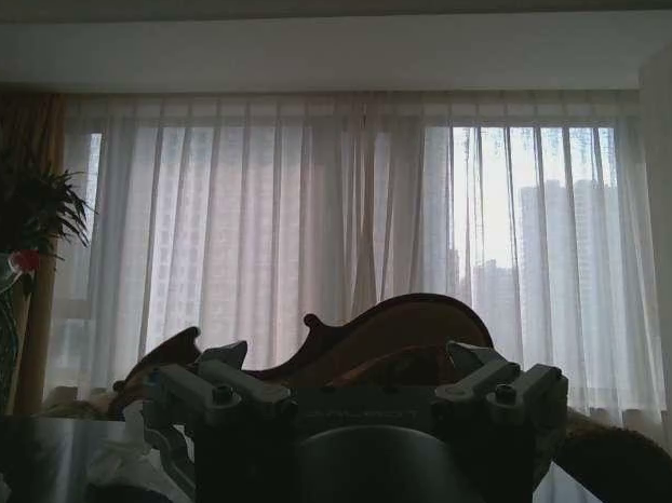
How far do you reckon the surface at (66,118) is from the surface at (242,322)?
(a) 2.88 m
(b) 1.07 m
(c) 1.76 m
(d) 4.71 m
c

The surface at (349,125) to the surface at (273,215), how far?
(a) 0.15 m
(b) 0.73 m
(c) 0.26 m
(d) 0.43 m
b

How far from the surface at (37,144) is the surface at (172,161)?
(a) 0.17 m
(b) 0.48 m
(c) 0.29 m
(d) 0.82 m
d

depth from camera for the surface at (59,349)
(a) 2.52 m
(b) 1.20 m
a

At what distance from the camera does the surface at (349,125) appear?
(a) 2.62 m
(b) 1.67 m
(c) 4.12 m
a

